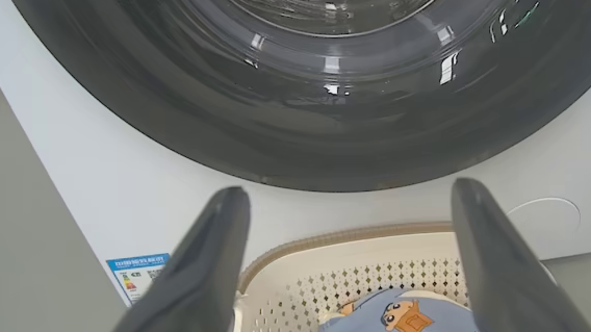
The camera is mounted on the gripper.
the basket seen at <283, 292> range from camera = 22 inches
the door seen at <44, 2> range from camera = 14 inches
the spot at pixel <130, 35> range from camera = 15 inches
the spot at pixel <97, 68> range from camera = 16 inches
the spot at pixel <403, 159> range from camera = 18 inches
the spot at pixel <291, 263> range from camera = 21 inches
